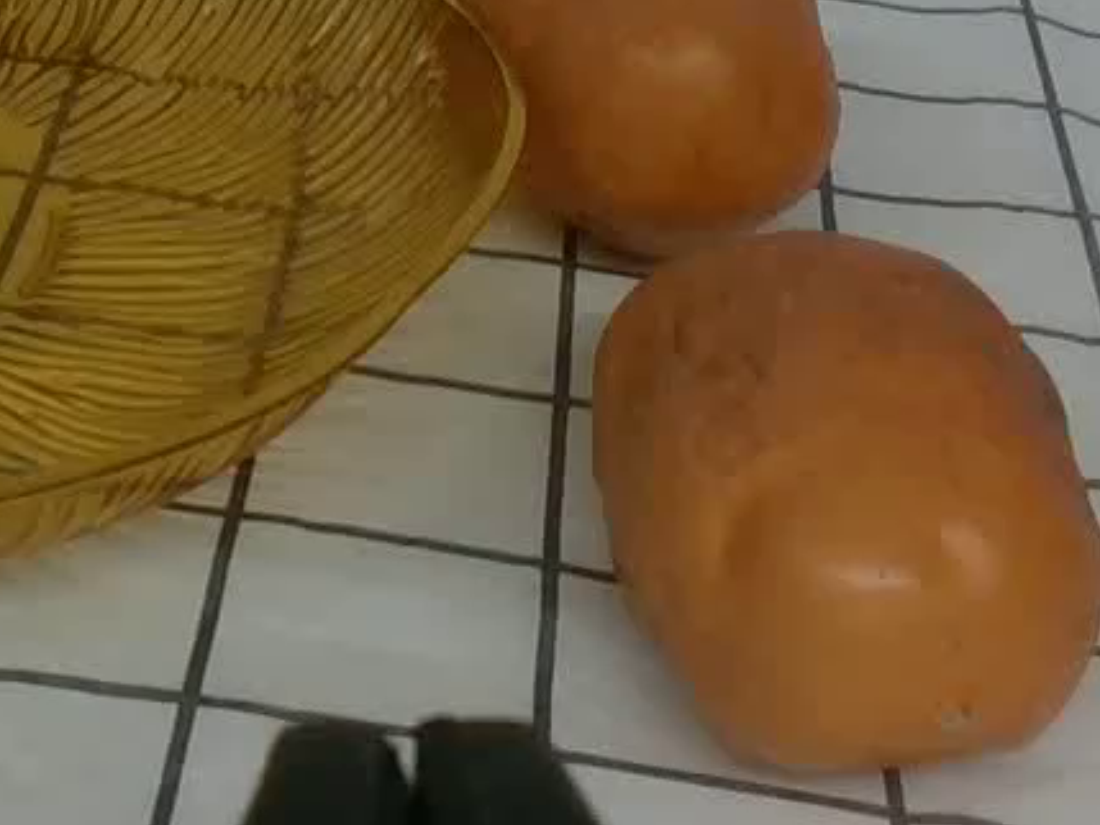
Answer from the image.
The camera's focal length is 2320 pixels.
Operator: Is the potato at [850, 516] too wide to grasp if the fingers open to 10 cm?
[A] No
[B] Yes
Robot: A
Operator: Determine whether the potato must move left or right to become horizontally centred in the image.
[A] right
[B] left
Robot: B
